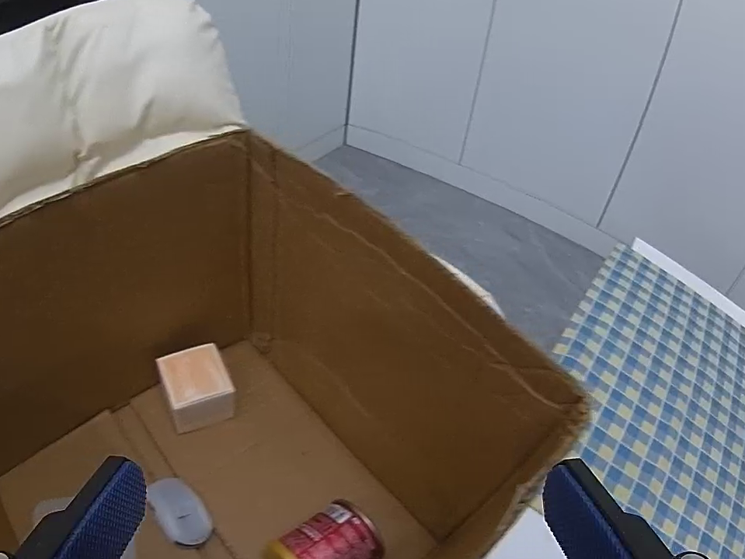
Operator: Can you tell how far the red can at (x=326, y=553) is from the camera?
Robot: 27.5 cm
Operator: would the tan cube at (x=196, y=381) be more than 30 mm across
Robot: yes
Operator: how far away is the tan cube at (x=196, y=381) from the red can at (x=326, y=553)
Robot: 16.5 cm
